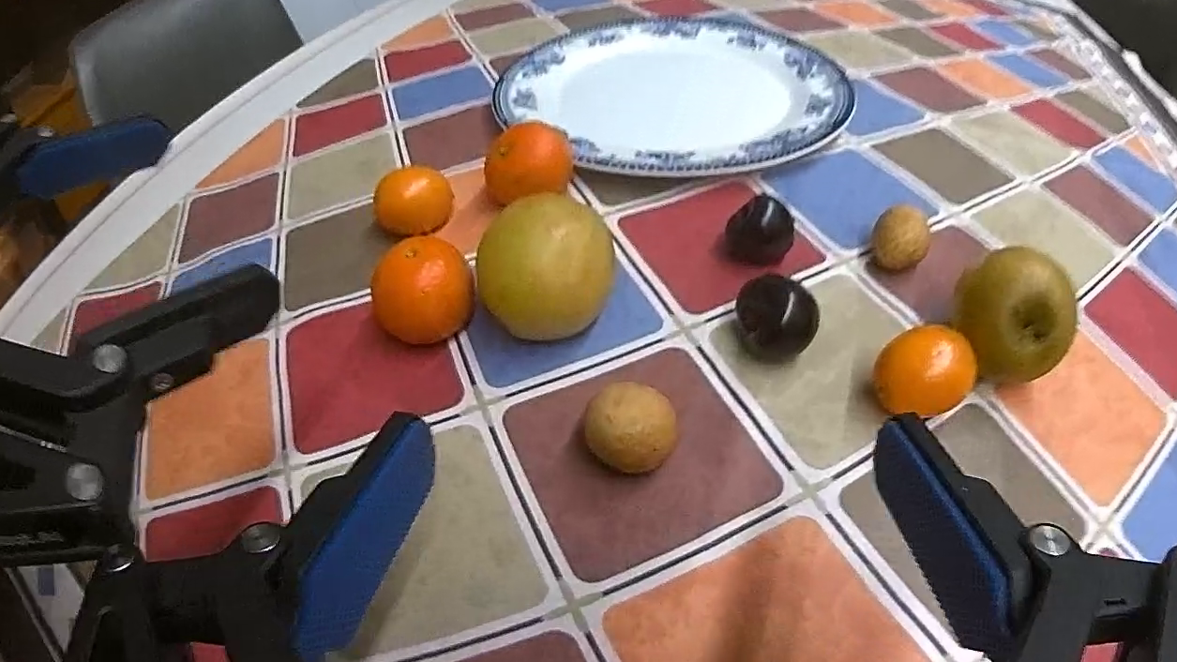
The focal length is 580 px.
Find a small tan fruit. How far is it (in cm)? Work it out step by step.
Location: (626, 423)
Endpoints: (583, 428), (676, 428)
Apparent span = 676 − 583 = 93 px
Actual span ≈ 2.6 cm
Distance = focal length × actual span / apparent span = 580 × 2.6 / 93 = 16.2 cm
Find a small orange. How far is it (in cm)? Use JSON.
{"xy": [423, 283], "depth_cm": 18.8}
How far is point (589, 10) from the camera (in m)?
0.492
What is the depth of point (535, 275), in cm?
18.0
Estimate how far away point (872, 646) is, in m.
0.119
